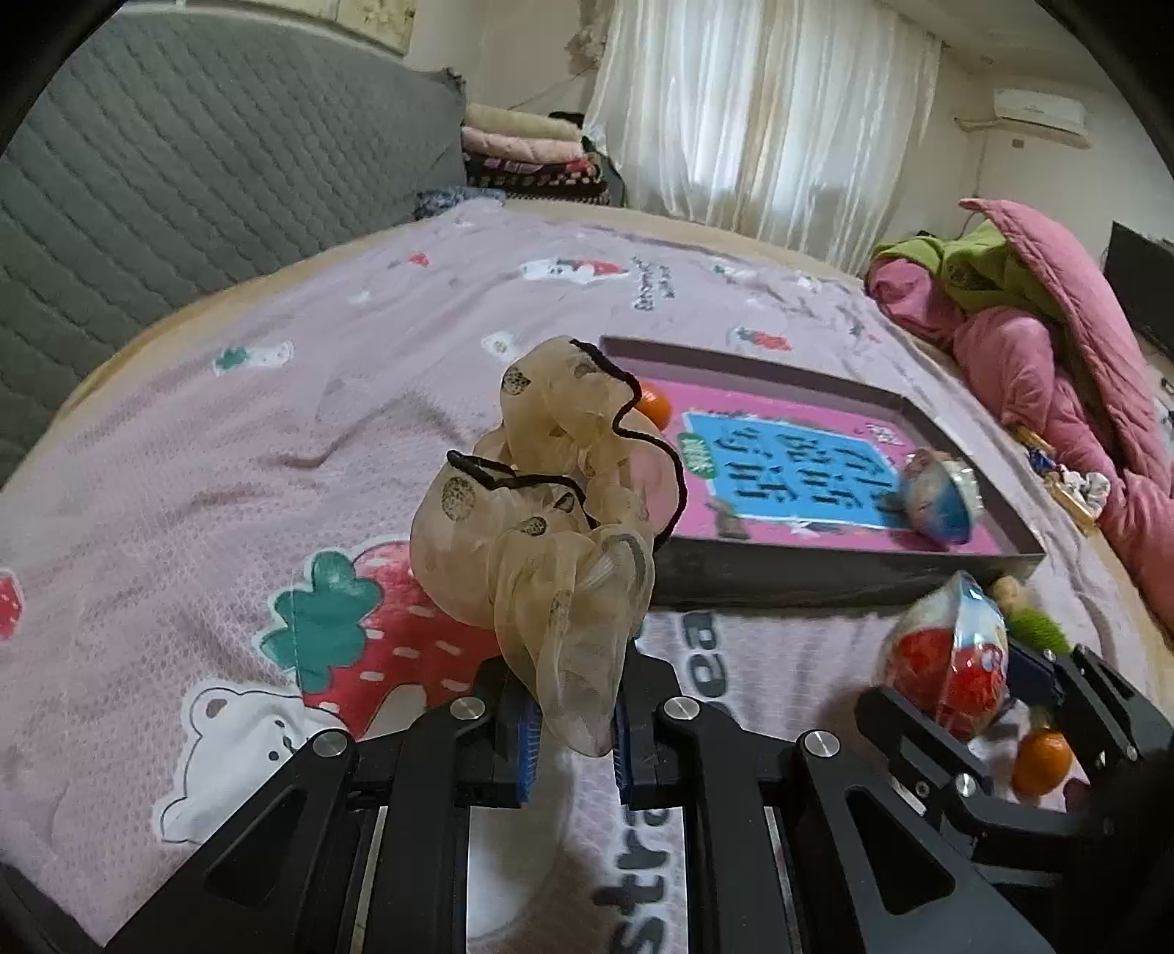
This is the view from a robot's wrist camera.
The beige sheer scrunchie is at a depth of 9.1 cm.
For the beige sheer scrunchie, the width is 5.0 cm.
